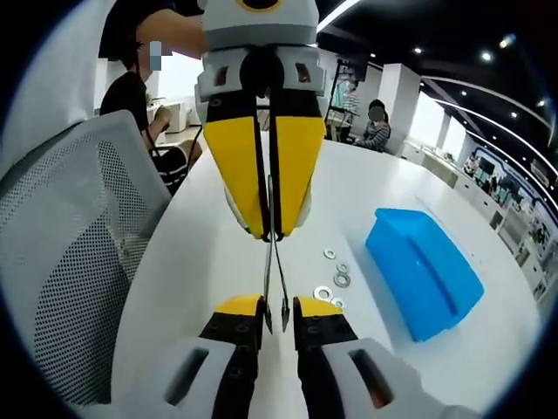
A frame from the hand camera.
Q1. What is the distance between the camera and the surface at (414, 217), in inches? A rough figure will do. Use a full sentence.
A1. The surface at (414, 217) appears at a camera distance of 9 in.

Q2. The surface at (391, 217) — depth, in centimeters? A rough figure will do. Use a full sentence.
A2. Along the camera's viewing axis, the surface at (391, 217) is 21 cm out.

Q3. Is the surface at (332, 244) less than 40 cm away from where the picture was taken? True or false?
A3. true

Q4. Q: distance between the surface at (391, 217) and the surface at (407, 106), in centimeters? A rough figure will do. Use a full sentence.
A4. The 3D distance between the surface at (391, 217) and the surface at (407, 106) comes to 459 cm.

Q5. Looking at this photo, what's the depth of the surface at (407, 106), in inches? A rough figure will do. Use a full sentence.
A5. From the viewpoint of this photo, the surface at (407, 106) is 116 in away.

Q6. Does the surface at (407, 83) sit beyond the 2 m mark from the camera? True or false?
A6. true

